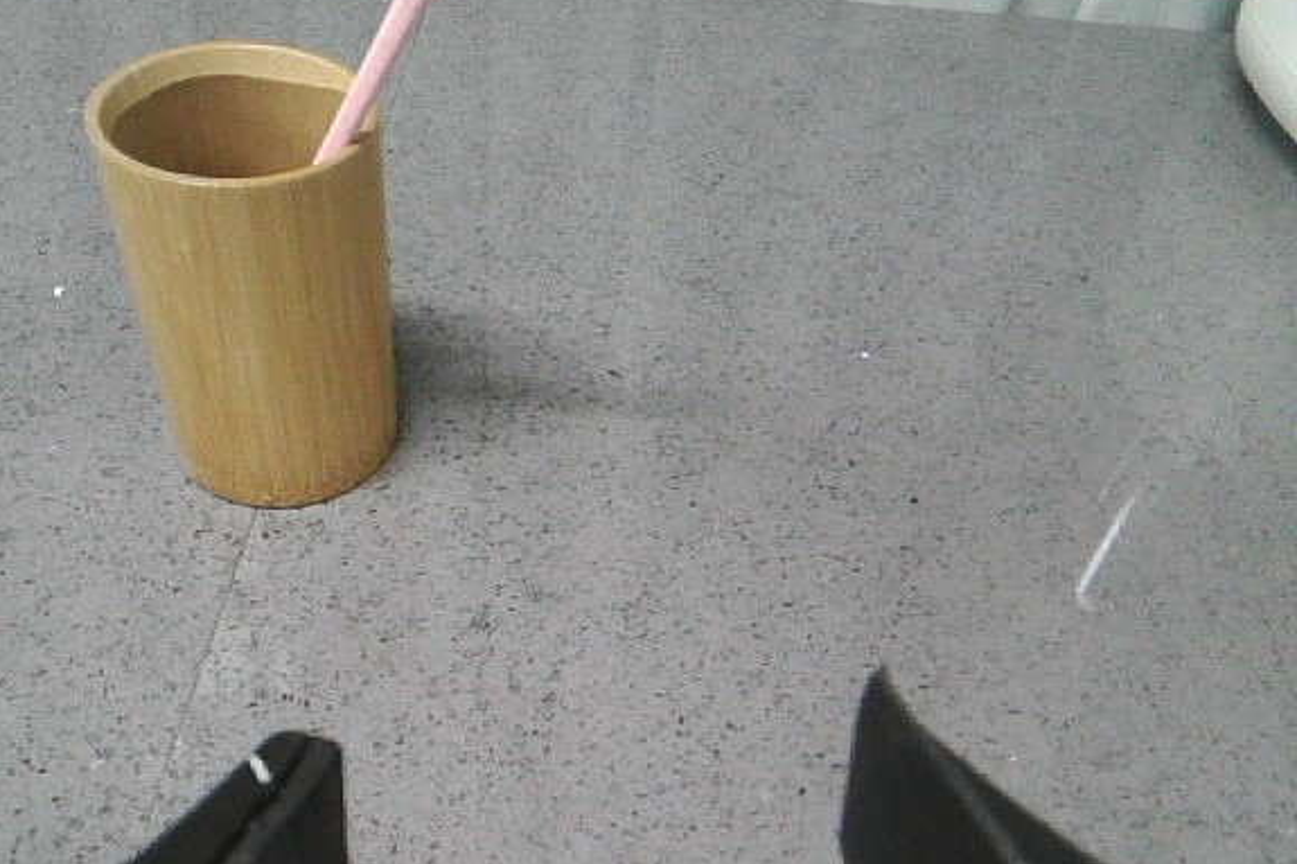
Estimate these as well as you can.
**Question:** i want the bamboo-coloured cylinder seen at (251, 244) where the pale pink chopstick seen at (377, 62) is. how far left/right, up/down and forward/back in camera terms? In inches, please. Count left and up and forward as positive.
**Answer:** -1.5, 1.7, -0.6

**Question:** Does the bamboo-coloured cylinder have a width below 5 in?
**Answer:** yes

